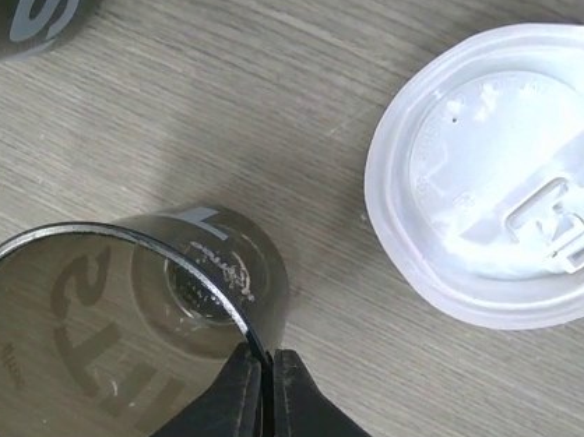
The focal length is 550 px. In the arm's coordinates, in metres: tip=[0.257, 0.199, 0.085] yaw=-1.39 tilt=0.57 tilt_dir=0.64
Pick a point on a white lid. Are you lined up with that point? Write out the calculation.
White lid: at (530, 178)
Spot straight below the gripper: (319, 278)
Error right in the picture: about 0.069 m
Error up in the picture: about 0.043 m
Picture right, in the arm's axes = (cos(yaw), sin(yaw)) = (cos(-1.39), sin(-1.39)) = (0.180, -0.984)
Picture up, in the arm's axes = (-sin(yaw), cos(yaw)) = (0.984, 0.180)
Move = error right * picture right + error up * picture up = 0.069 * (0.180, -0.984) + 0.043 * (0.984, 0.180) = (0.055, -0.060) m
New position = tip + move = (0.257, 0.199) + (0.055, -0.060) = (0.312, 0.139) m
Length of the move = sqrt(0.055^2 + (-0.060)^2) = 0.081 m
Lined up (within 0.02 m)? 0.081 >= 0.02, so no
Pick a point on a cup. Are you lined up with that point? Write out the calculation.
Cup: at (92, 330)
Spot straight below the gripper: (319, 278)
Error right in the picture: about -0.066 m
Error up in the picture: about -0.007 m
Picture right, in the arm's axes = (cos(yaw), sin(yaw)) = (cos(-1.39), sin(-1.39)) = (0.180, -0.984)
Picture up, in the arm's axes = (-sin(yaw), cos(yaw)) = (0.984, 0.180)
Move = error right * picture right + error up * picture up = -0.066 * (0.180, -0.984) + (-0.007) * (0.984, 0.180) = (-0.019, 0.064) m
New position = tip + move = (0.257, 0.199) + (-0.019, 0.064) = (0.238, 0.263) m
Length of the move = sqrt((-0.019)^2 + 0.064^2) = 0.067 m
Lined up (within 0.02 m)? 0.067 >= 0.02, so no
